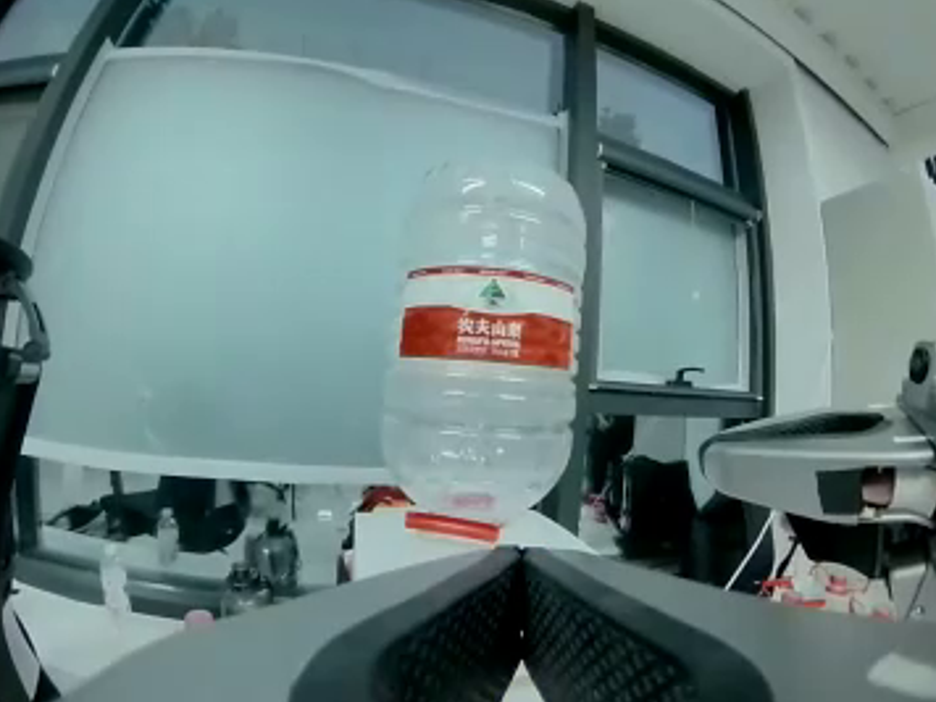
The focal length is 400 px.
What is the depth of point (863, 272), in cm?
107.7
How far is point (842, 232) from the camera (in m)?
1.149
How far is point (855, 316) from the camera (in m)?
1.101
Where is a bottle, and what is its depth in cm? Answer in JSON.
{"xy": [477, 400], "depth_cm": 39.2}
